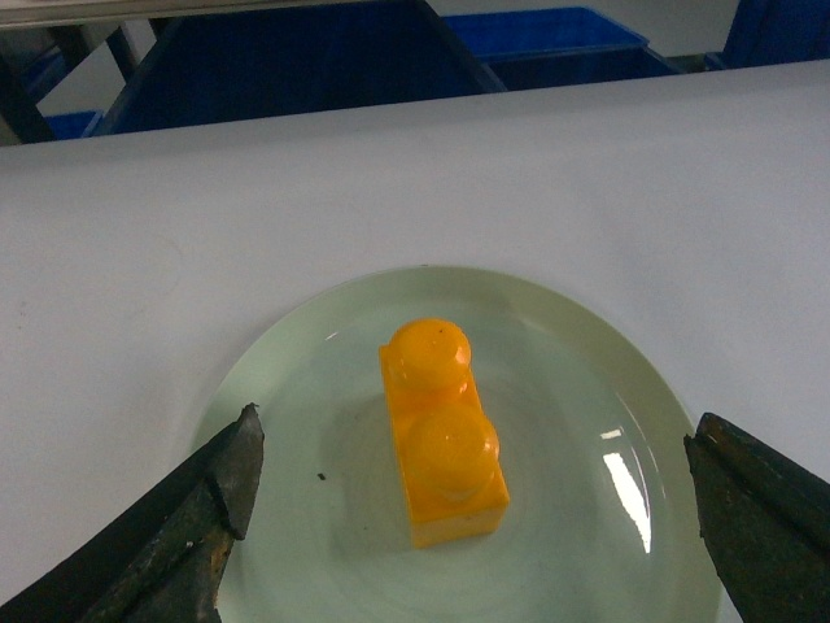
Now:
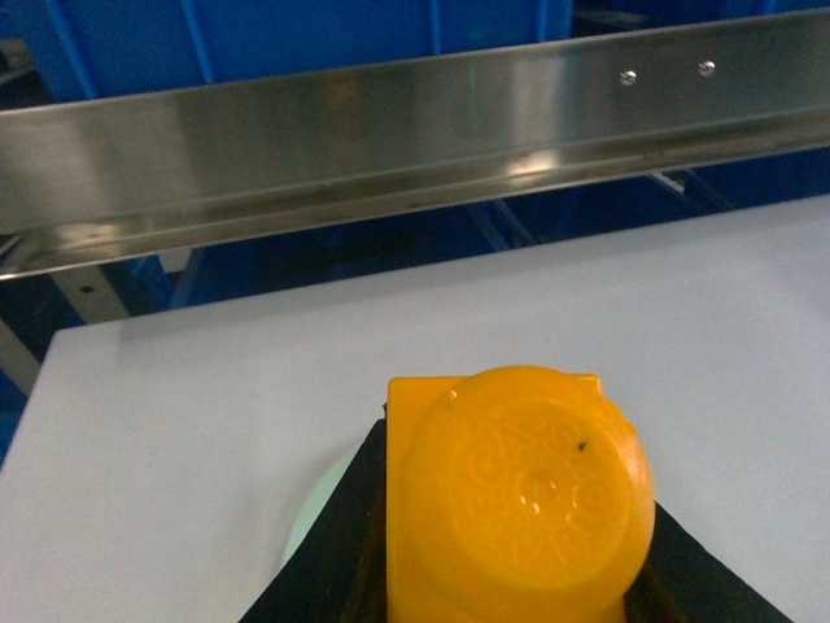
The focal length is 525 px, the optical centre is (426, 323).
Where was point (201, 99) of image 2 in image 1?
out of view
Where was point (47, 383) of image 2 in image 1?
out of view
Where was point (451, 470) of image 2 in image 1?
moved
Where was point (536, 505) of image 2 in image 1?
moved
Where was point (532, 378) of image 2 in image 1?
moved
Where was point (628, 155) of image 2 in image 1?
out of view
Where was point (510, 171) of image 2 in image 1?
out of view
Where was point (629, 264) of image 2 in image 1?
[668, 110]
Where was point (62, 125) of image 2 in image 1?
out of view
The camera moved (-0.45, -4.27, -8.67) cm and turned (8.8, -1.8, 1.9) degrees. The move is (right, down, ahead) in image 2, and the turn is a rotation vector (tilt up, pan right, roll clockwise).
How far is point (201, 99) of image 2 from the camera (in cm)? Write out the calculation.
Match in image 1: out of view, so can't triangulate
Depth by eye: about 29.7 cm
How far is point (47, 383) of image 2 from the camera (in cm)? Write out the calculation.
Match in image 1: out of view, so can't triangulate
Depth by eye: about 38.9 cm
